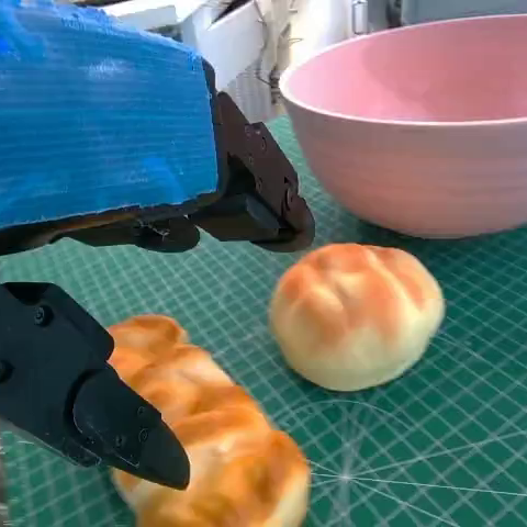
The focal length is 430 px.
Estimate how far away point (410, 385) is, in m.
0.195
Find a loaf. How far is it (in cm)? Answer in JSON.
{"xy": [202, 434], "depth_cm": 14.4}
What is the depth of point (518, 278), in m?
0.233
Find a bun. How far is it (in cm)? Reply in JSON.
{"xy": [356, 315], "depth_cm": 18.0}
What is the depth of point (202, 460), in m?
0.138
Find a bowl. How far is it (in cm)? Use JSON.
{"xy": [437, 132], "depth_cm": 18.2}
